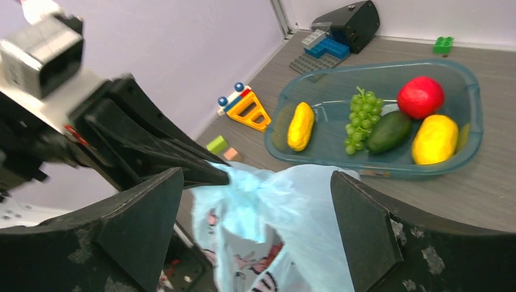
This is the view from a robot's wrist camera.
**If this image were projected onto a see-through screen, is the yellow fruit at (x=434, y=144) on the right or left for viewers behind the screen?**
left

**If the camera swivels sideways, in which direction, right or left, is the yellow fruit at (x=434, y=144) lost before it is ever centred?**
left

